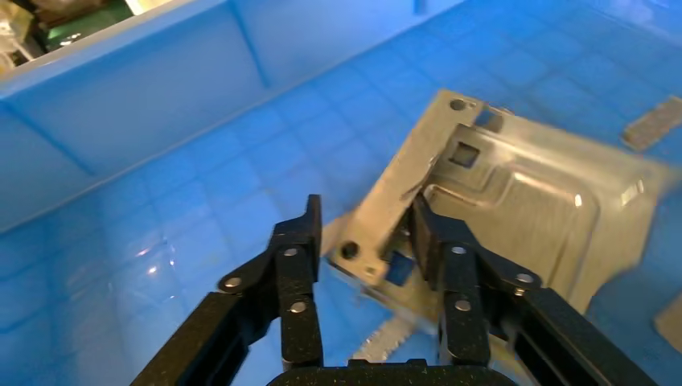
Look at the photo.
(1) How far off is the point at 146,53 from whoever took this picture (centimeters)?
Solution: Roughly 21.3 centimeters
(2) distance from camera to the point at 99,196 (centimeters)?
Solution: Roughly 25.2 centimeters
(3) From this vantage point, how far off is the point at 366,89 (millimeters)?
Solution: Roughly 268 millimeters
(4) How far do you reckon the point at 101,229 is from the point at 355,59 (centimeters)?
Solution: Roughly 22.6 centimeters
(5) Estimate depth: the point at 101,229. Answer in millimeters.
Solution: Roughly 236 millimeters
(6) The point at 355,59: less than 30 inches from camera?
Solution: Yes
